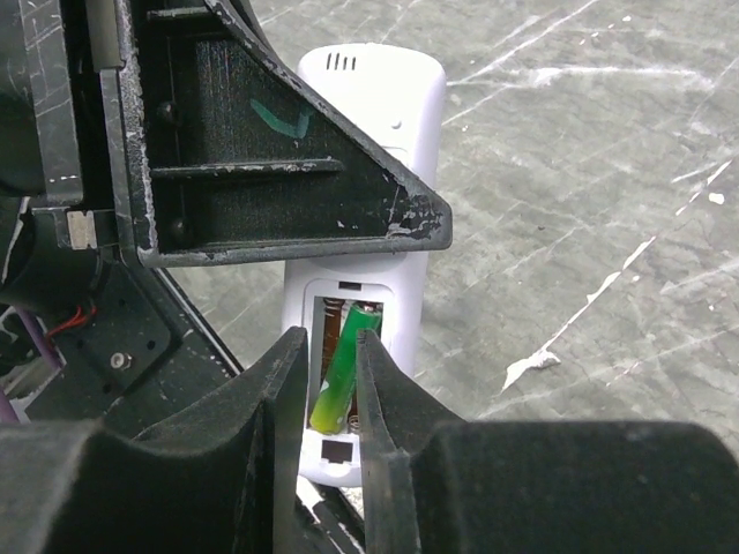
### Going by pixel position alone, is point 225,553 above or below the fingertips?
Below.

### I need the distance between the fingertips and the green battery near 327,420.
1.3 in.

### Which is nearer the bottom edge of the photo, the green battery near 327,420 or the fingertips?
The green battery near 327,420.

